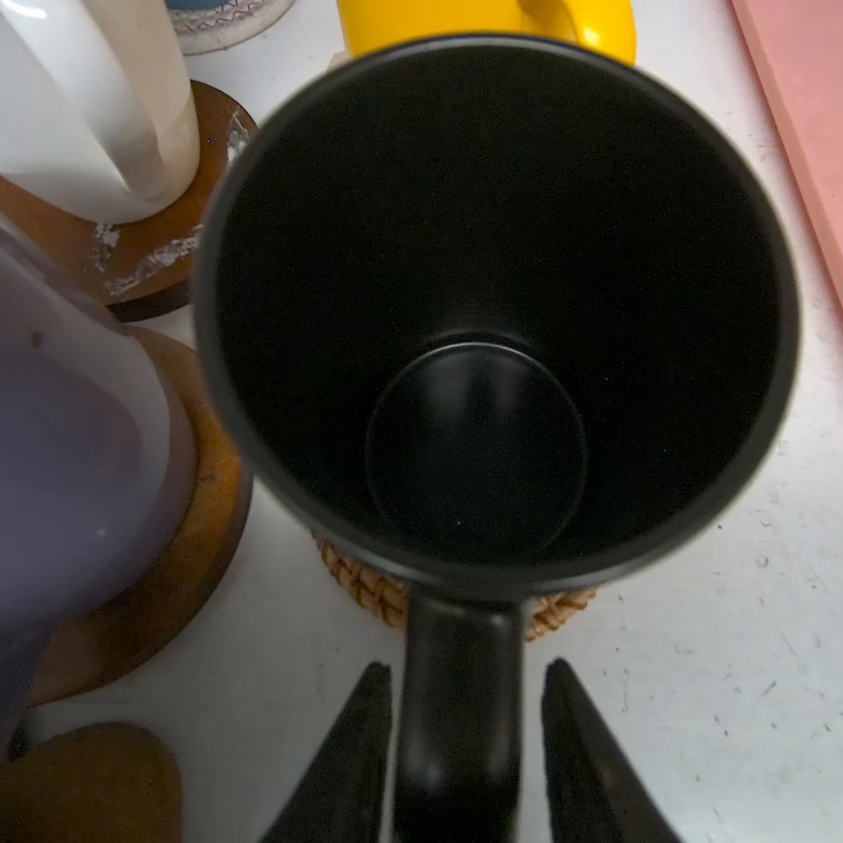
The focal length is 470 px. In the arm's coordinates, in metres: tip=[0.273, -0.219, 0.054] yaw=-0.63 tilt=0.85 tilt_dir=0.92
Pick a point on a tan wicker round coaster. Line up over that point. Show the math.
Tan wicker round coaster: at (370, 595)
Spot straight below the gripper: (460, 685)
Gap right in the picture ≈ -0.023 m
Gap up in the picture ≈ 0.017 m
Picture right, in the arm's axes = (cos(yaw), sin(yaw)) = (cos(-0.63), sin(-0.63)) = (0.808, -0.589)
Picture up, in the arm's axes = (-sin(yaw), cos(yaw)) = (0.589, 0.808)
Move = gap right × picture right + gap up × picture up = -0.023 × (0.808, -0.589) + 0.017 × (0.589, 0.808) = (-0.009, 0.027) m
Goal = tip + move = (0.273, -0.219) + (-0.009, 0.027) = (0.264, -0.192) m
Distance to move = √((-0.009)² + 0.027²) = 0.028 m
Lined up to begin with (within 0.02 m)? 0.028 ≥ 0.02, so no
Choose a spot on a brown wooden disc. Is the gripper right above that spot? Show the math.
Brown wooden disc: at (126, 265)
Spot straight below the gripper: (460, 685)
Gap right in the picture ≈ -0.118 m
Gap up in the picture ≈ 0.122 m
Picture right, in the arm's axes = (cos(yaw), sin(yaw)) = (cos(-0.63), sin(-0.63)) = (0.808, -0.589)
Picture up, in the arm's axes = (-sin(yaw), cos(yaw)) = (0.589, 0.808)
Move = gap right × picture right + gap up × picture up = -0.118 × (0.808, -0.589) + 0.122 × (0.589, 0.808) = (-0.023, 0.168) m
Goal = tip + move = (0.273, -0.219) + (-0.023, 0.168) = (0.250, -0.051) m
Distance to move = √((-0.023)² + 0.168²) = 0.170 m
Lined up (within 0.02 m)? 0.170 ≥ 0.02, so no
